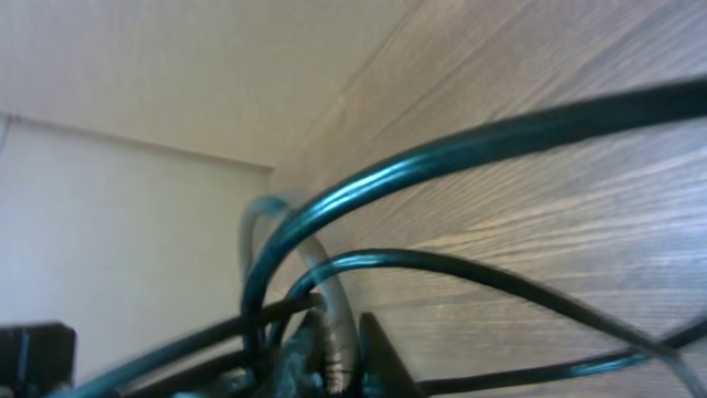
i need the depth for the spot at pixel x=90, y=125
In cm, please. Answer in JSON. -> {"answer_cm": 87.7}
So how far away from us is the spot at pixel x=179, y=190 in this picture in cm? Answer in JSON. -> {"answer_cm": 102.3}
Tell me how far into the scene the spot at pixel x=432, y=52 sits, measured from the camera. In cm, please. Answer in JSON. -> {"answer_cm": 51.7}
Estimate how far from the lens the spot at pixel x=186, y=283 is. In cm, please. Answer in JSON. -> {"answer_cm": 95.2}
